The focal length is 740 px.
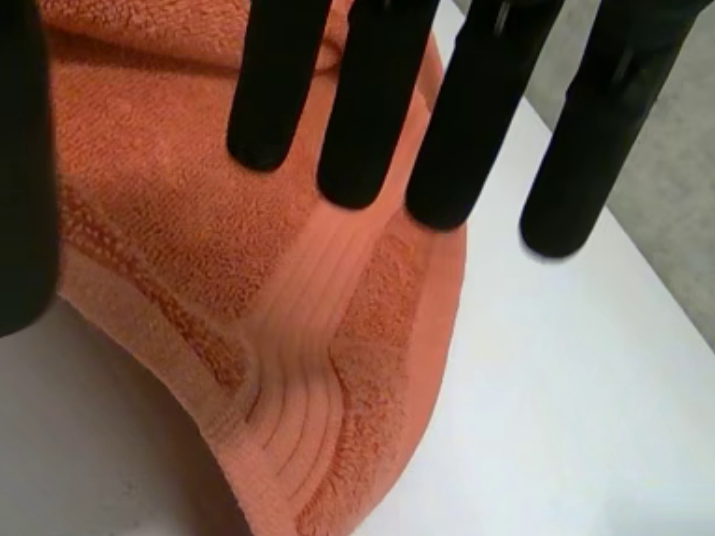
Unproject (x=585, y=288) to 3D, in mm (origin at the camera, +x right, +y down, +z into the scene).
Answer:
(144, 14, 484)

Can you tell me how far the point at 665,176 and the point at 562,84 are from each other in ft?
0.37

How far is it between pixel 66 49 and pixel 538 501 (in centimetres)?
23.8

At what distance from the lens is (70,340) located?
0.18 m

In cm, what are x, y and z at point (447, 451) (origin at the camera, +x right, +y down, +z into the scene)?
(3.2, 6.7, 26.8)

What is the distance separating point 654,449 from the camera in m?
0.40

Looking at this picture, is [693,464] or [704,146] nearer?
[693,464]

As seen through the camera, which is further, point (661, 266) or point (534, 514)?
point (661, 266)

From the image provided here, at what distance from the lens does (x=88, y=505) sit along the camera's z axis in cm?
15.9

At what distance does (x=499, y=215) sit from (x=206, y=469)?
30.1 centimetres

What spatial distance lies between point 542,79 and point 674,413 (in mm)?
316

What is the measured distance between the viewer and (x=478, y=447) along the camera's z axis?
0.28 m

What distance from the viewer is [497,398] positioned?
31.4 centimetres

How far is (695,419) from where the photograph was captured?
48.9cm

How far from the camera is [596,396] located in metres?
0.39

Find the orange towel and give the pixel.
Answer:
(260, 249)

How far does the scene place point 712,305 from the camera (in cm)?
63.5
